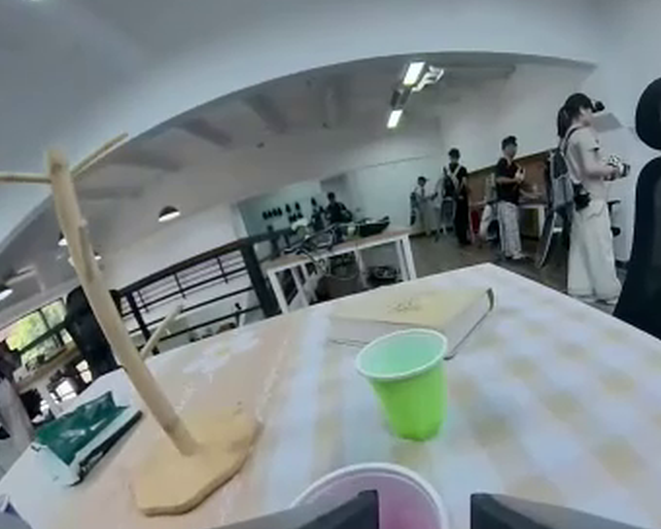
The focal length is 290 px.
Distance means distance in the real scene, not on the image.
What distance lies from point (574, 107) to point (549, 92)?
1.72 meters

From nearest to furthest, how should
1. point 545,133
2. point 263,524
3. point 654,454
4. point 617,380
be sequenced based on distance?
point 263,524 < point 654,454 < point 617,380 < point 545,133

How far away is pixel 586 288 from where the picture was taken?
181.6cm

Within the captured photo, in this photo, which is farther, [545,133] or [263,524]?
[545,133]

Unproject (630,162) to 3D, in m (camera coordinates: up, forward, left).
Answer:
(1.278, 2.013, -2.783)

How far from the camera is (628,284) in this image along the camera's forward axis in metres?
0.45

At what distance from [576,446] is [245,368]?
48.5cm

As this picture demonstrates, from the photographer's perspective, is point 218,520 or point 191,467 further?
point 191,467

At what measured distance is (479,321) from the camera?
1.238 feet

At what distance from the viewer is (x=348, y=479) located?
109 millimetres

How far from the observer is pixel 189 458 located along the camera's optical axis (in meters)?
0.27

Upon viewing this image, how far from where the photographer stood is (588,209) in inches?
69.01

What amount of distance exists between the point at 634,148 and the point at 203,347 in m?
3.68

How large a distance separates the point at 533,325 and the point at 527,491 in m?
0.26

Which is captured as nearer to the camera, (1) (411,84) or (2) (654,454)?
(2) (654,454)

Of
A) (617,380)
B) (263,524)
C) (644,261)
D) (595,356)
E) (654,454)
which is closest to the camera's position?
(263,524)

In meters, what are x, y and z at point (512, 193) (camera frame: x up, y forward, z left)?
(1.040, 3.394, -2.237)

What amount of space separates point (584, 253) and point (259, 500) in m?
2.62

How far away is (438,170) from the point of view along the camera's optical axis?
532.1 centimetres

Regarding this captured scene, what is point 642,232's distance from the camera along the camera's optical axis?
1.435 ft

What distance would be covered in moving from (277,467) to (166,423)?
130 mm

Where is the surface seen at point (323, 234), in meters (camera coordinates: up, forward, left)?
(0.244, 2.501, 0.057)

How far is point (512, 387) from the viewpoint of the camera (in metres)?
0.22
